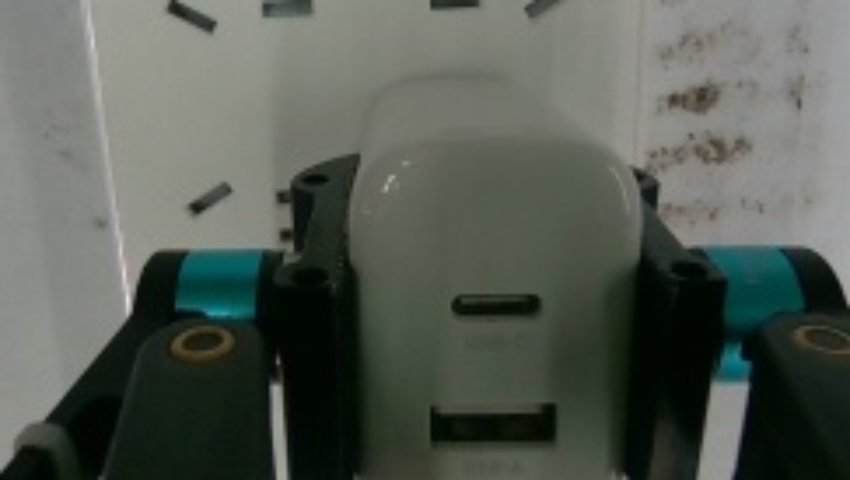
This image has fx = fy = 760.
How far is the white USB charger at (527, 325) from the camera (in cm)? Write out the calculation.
True size: about 3.0 cm
Edges: (358, 325), (631, 325)
Apparent size = 631 - 358 = 273 px
Distance from the camera = focal length * true size / apparent size = 760 * 3.0 / 273 = 8.4 cm
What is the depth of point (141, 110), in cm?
11.7
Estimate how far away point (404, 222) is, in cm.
7.9
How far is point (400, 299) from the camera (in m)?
0.08
